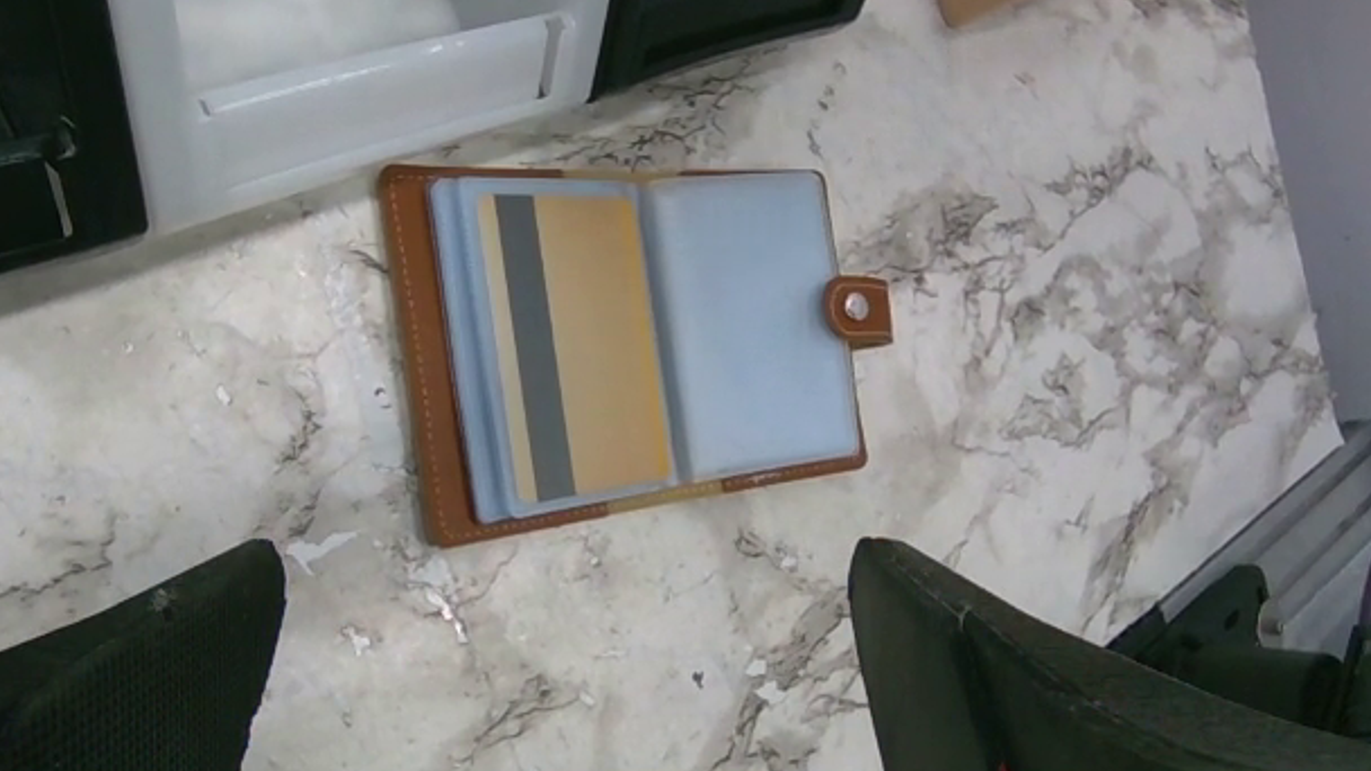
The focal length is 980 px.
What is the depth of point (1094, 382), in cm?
45.5
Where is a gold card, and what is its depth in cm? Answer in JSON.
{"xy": [578, 348], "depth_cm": 28.1}
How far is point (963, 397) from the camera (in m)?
0.399
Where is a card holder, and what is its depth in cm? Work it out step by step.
Location: (754, 325)
Edge pixels: (621, 174), (667, 500)
Size in pixels = √((667 - 621)² + (500 - 174)²) = 329 px
Real size ≈ 10.1 cm
Depth = focal length × real size / size in pixels = 980 × 10.1 / 329 = 30.1 cm
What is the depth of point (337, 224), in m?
0.256
